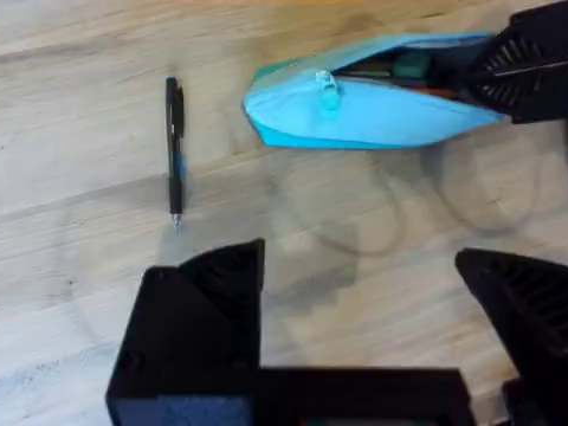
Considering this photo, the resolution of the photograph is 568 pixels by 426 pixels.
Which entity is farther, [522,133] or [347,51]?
[522,133]

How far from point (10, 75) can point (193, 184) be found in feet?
0.61

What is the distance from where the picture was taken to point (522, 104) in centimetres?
35.2

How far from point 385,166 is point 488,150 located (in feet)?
0.41

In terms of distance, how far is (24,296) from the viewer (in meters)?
0.38

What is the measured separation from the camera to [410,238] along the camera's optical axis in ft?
1.52

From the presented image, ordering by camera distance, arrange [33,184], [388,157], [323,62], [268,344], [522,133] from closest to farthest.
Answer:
[323,62], [33,184], [268,344], [388,157], [522,133]

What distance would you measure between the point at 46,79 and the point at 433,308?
44.5cm

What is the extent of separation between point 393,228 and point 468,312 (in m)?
0.13

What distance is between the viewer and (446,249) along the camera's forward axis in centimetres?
47.4

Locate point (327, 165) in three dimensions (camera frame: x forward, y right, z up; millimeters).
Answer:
(444, 44, 49)

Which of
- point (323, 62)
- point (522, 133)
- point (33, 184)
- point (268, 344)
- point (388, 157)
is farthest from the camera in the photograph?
point (522, 133)

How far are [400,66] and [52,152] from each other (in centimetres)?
33.9

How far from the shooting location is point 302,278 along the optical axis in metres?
0.44

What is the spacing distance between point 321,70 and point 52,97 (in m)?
0.24

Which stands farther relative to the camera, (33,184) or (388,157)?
(388,157)

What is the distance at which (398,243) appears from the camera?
46.1 cm

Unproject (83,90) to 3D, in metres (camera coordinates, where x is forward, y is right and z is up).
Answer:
(0.390, -0.184, 0.113)

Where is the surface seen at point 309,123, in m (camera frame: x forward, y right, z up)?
(0.390, 0.023, 0.080)

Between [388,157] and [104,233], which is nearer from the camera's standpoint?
[104,233]

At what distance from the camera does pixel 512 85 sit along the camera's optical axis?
0.36 metres

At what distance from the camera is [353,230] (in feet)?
1.47

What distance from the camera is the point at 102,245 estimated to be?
0.39m
